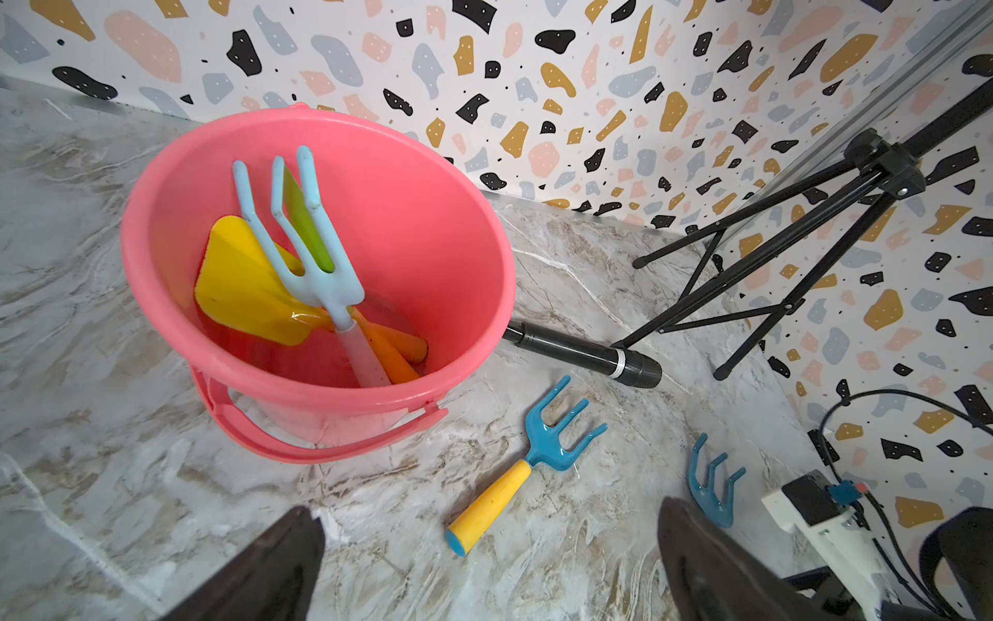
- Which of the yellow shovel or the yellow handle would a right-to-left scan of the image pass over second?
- the yellow shovel
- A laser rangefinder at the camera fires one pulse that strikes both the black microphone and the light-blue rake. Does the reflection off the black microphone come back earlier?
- no
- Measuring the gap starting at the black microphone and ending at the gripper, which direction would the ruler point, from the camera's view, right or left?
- left
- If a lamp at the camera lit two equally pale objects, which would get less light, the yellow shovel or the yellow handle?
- the yellow handle
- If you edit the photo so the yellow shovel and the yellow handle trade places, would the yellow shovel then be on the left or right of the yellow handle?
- right
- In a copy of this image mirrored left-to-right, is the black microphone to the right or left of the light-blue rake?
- left
